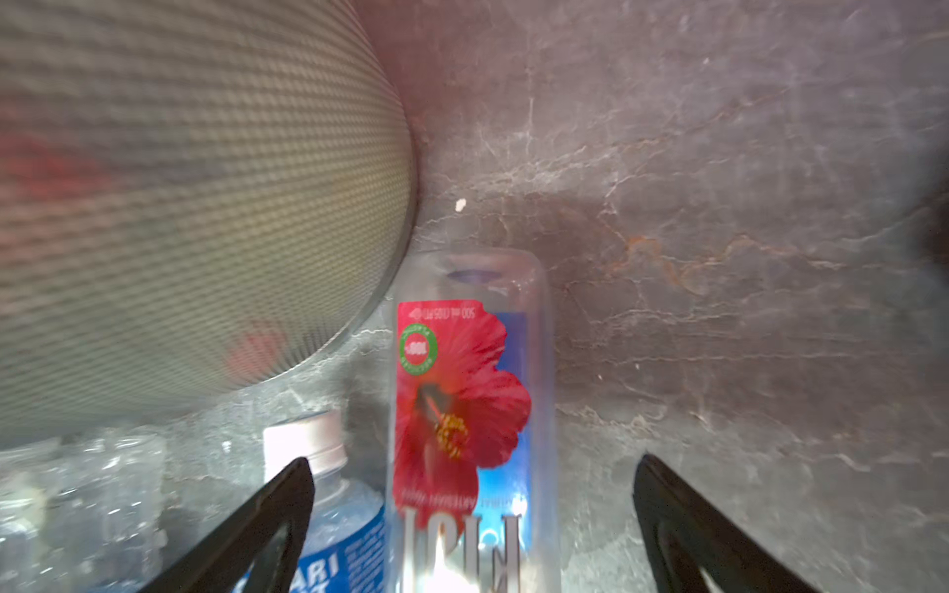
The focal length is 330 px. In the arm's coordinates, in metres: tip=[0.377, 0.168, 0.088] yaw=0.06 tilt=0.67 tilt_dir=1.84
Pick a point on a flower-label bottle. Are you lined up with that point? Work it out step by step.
Flower-label bottle: pixel (462, 401)
Spot straight below the gripper: (475, 470)
Gap right in the image ≈ -0.005 m
Gap up in the image ≈ 0.020 m
Image right, in the arm's axes = (cos(yaw), sin(yaw)) = (cos(0.06), sin(0.06)) = (0.998, 0.060)
Image up, in the arm's axes = (-sin(yaw), cos(yaw)) = (-0.060, 0.998)
Move = gap right × image right + gap up × image up = -0.005 × (0.998, 0.060) + 0.020 × (-0.060, 0.998) = (-0.006, 0.020) m
Goal = tip + move = (0.377, 0.168) + (-0.006, 0.020) = (0.371, 0.188) m
Length of the move = √((-0.006)² + 0.020²) = 0.021 m
Lined up (within 0.02 m)? 0.021 ≥ 0.02, so no
